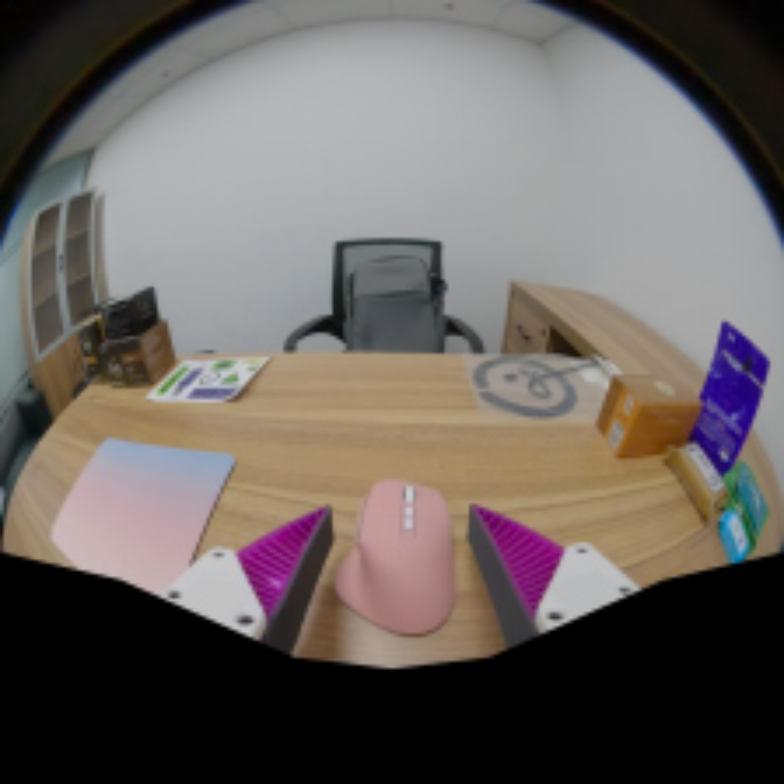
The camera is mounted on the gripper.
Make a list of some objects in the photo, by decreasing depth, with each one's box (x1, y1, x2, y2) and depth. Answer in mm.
1. black office chair: [284, 238, 483, 354]; 1113 mm
2. gray backpack: [343, 256, 444, 354]; 1010 mm
3. wooden cabinet: [500, 284, 581, 357]; 948 mm
4. white printed paper: [147, 357, 270, 402]; 438 mm
5. pink computer mouse: [336, 480, 455, 634]; 161 mm

